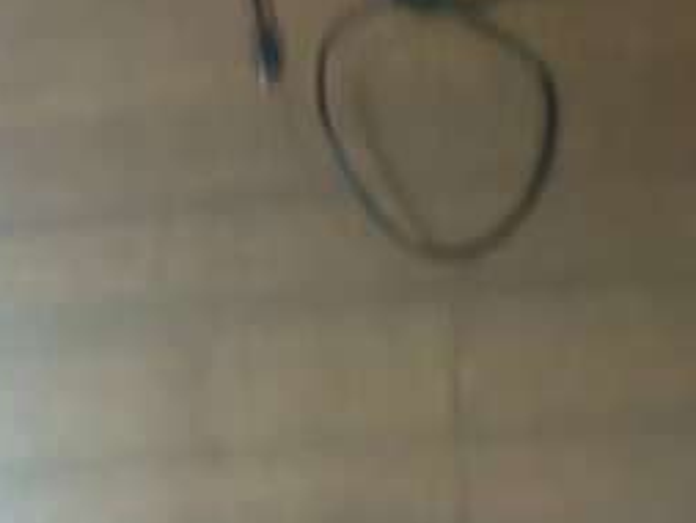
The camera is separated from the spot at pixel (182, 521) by 347 mm.
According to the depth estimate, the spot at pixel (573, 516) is 343 mm from the camera.
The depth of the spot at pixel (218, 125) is 389 mm.
